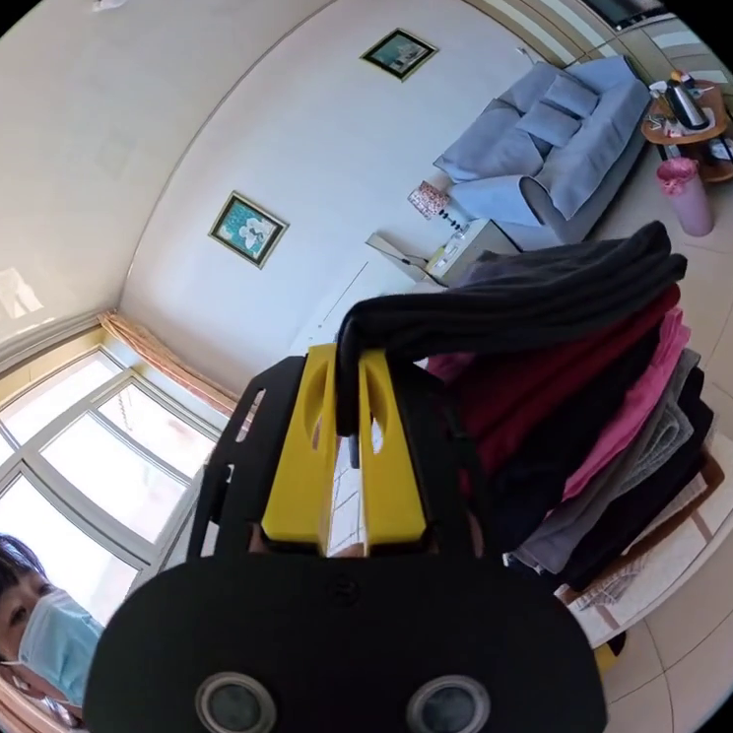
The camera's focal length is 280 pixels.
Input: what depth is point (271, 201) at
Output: 1.87m
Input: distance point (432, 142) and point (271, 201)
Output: 1.31m
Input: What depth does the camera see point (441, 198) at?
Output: 1.69m
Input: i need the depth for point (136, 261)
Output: 1.98m
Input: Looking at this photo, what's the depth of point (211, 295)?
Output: 2.15m
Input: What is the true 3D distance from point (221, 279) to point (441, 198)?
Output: 1.85m
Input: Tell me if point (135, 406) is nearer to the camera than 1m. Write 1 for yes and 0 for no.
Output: 0
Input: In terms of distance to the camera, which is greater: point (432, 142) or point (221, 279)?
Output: point (221, 279)
